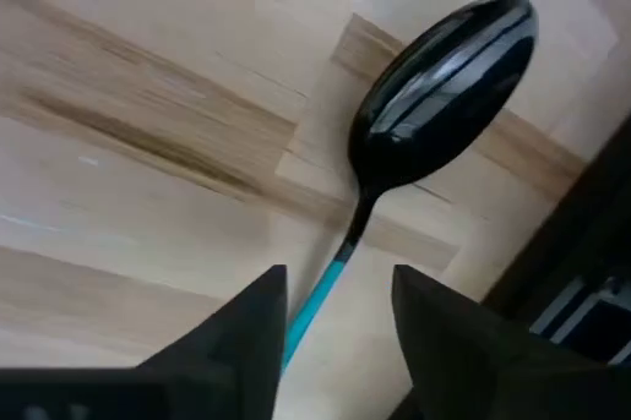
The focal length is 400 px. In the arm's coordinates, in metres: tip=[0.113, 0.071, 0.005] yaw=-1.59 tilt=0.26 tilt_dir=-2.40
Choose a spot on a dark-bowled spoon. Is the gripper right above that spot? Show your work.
Dark-bowled spoon: pixel (441, 85)
Where the gripper would land: (342, 265)
Error right in the picture: about 0.018 m
Error up in the picture: about 0.052 m
Picture right, in the arm's axes = (cos(yaw), sin(yaw)) = (cos(-1.59), sin(-1.59)) = (-0.019, -1.000)
Picture up, in the arm's axes = (-sin(yaw), cos(yaw)) = (1.000, -0.019)
Move = error right * picture right + error up * picture up = 0.018 * (-0.019, -1.000) + 0.052 * (1.000, -0.019) = (0.052, -0.019) m
New position = tip + move = (0.113, 0.071) + (0.052, -0.019) = (0.165, 0.052) m
Distance to move = sqrt(0.052^2 + (-0.019)^2) = 0.055 m
Lined up (within 0.02 m)? 0.055 >= 0.02, so no
